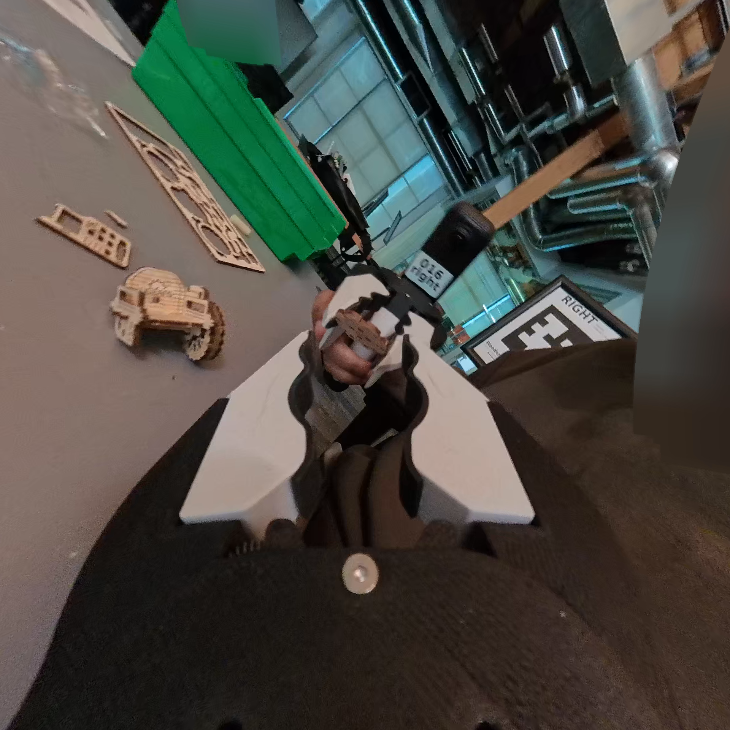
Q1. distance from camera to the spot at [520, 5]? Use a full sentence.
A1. In this image, the depth of the spot at [520, 5] is roughly 285.3 cm.

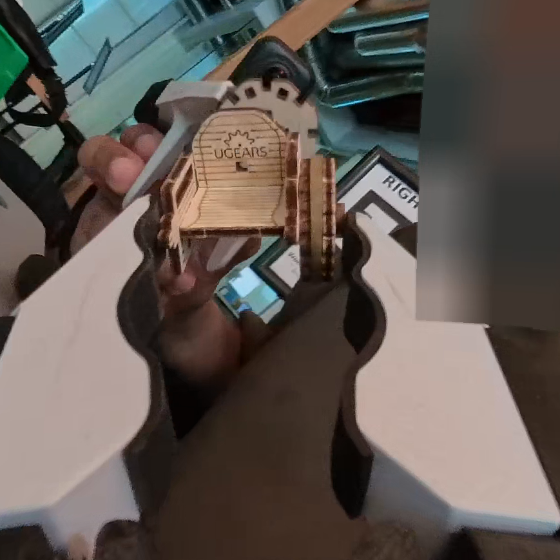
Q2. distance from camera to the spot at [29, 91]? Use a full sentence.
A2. In this image, the depth of the spot at [29, 91] is roughly 143.1 cm.

